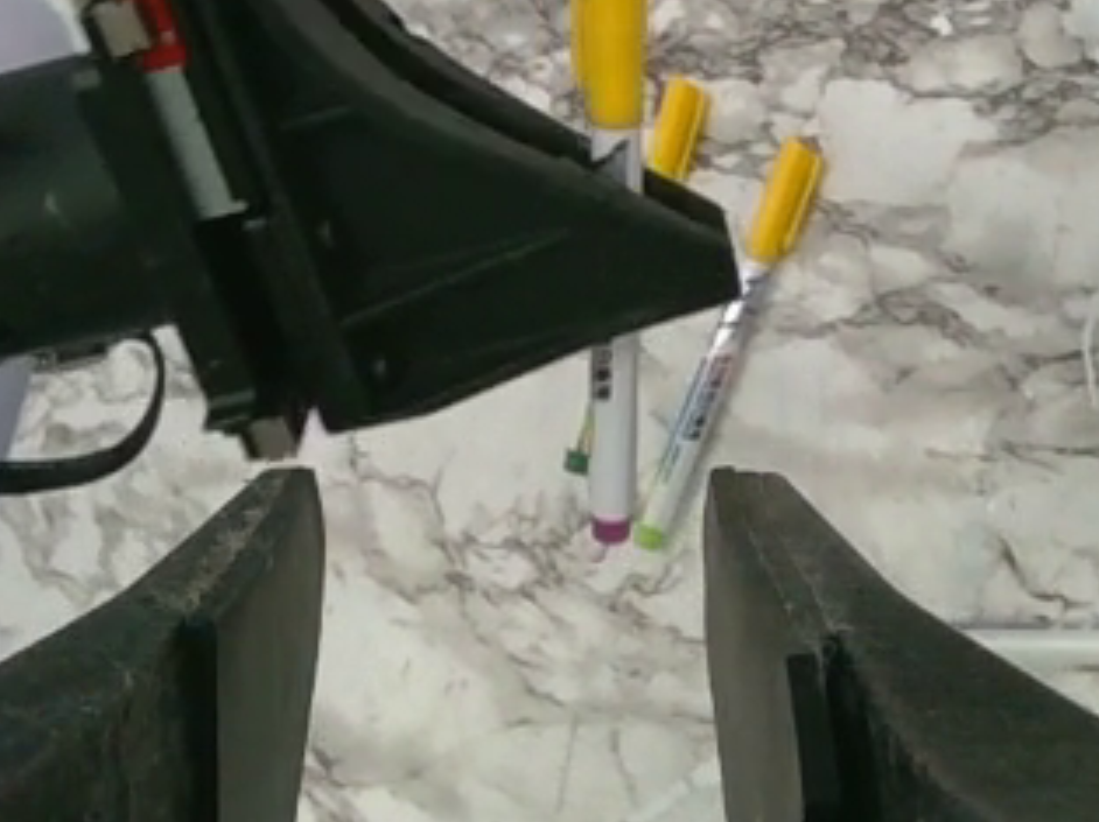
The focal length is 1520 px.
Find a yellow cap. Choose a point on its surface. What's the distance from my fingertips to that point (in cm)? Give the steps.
Where the fingertips would meet: at (518, 502), depth ≈ 14.9 cm
Yellow cap: at (799, 166), depth ≈ 48.8 cm
Ahead = object depth - fingertip depth = 48.8 - 14.9 = 33.9 cm
Right of the fingertips ≈ 7.5 cm
Down from the fingertips ≈ -6.6 cm
Distance = sqrt(ahead^2 + right^2 + down^2) = sqrt(33.9^2 + 7.5^2 + (-6.6)^2) = 35.3 cm
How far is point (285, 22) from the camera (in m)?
0.261
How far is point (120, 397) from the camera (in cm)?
70.6
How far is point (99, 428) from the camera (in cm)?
71.2
